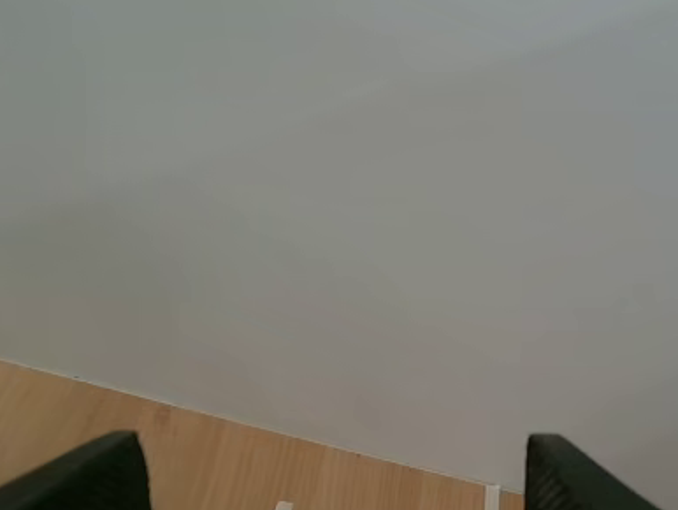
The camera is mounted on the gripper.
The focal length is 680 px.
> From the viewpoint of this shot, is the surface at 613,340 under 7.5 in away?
No.
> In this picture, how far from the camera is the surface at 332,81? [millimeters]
About 354 mm.
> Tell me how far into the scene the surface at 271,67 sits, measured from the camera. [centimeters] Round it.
About 36 cm.
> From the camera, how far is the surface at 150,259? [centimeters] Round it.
About 46 cm.
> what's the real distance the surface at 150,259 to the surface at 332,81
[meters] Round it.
About 0.19 m.
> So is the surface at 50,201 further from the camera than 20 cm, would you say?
Yes.
